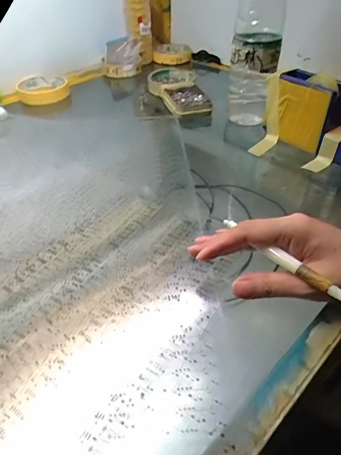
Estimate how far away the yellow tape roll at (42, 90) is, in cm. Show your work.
Endpoints: (15, 90), (70, 90)
True span ~ 9.9 cm
Span in the image = 70 - 15 = 55 px
Focal length ~ 360 px
Depth = focal length * true span / span in the image = 360 * 9.9 / 55 = 64.8 cm
